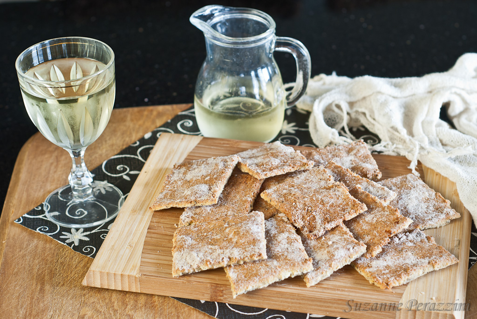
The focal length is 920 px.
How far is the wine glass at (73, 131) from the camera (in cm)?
76.3
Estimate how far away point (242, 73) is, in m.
0.836
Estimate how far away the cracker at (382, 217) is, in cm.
72.3
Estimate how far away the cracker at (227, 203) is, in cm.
74.6
